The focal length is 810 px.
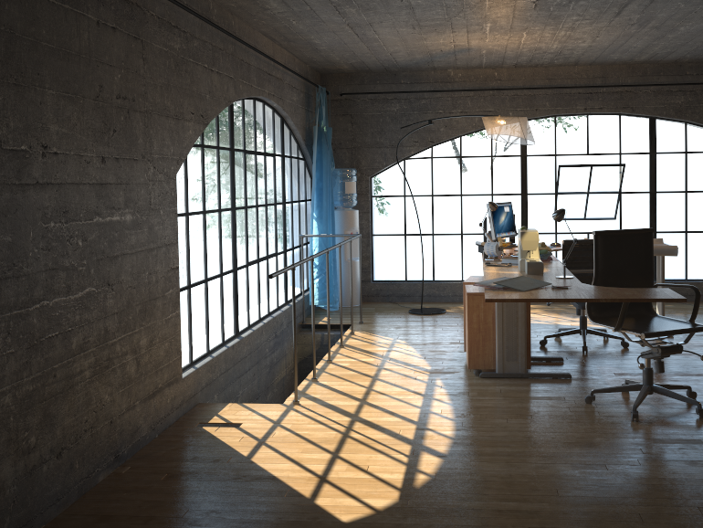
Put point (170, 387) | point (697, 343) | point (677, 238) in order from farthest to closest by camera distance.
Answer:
point (677, 238) → point (697, 343) → point (170, 387)

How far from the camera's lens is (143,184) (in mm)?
4164

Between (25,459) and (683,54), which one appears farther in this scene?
(683,54)

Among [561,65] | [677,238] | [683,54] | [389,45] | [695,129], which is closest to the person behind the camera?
[389,45]

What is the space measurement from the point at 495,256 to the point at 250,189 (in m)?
20.0

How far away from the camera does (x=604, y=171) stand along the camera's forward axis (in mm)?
19239

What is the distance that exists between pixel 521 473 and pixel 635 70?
232 inches

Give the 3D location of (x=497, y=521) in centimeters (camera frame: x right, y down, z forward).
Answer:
(57, 99, 315)

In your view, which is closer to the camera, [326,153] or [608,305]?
[608,305]

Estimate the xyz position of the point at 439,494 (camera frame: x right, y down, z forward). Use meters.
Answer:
(0.37, 0.97, 3.44)

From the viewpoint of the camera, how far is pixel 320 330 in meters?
7.75

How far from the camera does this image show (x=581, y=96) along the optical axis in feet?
27.4

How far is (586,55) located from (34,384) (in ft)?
20.2

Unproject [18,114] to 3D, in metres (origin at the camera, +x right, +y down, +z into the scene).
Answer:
(-1.24, -0.56, 3.04)

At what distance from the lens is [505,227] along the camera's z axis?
690 centimetres

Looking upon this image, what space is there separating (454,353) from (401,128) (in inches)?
120

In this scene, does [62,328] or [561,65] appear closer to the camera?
[62,328]

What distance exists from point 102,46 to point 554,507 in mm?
2812

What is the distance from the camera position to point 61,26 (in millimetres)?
3337

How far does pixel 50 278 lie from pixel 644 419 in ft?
10.2

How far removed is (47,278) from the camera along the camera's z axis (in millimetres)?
3260

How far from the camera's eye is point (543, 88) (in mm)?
8265

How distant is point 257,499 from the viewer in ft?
11.4
